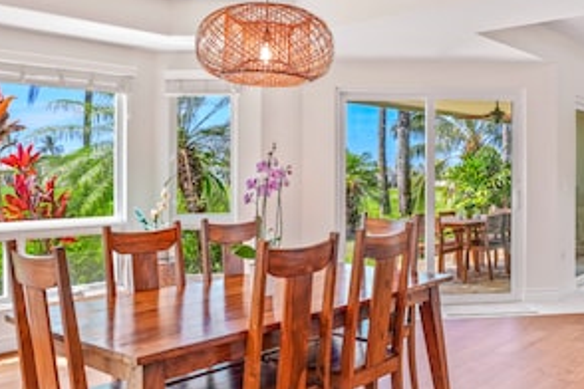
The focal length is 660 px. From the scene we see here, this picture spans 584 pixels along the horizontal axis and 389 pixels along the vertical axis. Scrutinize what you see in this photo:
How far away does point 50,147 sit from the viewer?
16.8 ft

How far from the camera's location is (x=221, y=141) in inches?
222

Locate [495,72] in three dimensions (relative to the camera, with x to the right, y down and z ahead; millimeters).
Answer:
(1868, -1116, 5860)

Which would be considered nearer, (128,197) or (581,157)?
(128,197)

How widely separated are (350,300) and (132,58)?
3558 mm

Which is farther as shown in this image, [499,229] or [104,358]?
[499,229]

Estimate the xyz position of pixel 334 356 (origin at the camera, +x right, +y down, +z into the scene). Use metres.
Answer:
(0.20, 0.73, 2.93)

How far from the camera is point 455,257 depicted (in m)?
5.91

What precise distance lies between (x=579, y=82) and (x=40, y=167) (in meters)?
5.05

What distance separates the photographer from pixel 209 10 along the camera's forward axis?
16.2 feet

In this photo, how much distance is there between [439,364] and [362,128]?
2.84 meters

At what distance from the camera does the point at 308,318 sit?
2.37 m

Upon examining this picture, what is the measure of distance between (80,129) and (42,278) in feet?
11.1

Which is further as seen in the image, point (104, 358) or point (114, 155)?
point (114, 155)

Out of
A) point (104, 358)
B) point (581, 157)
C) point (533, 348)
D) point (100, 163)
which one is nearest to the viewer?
point (104, 358)

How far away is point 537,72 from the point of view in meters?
5.92

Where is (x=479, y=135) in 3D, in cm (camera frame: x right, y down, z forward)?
(174, -54, 592)

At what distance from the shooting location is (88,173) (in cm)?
530

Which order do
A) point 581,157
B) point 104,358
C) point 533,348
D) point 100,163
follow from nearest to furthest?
point 104,358 < point 533,348 < point 100,163 < point 581,157

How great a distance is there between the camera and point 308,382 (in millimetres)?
2544

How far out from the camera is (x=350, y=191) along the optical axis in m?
5.70

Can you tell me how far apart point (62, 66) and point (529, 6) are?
332cm

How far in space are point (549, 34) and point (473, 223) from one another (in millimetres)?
1857
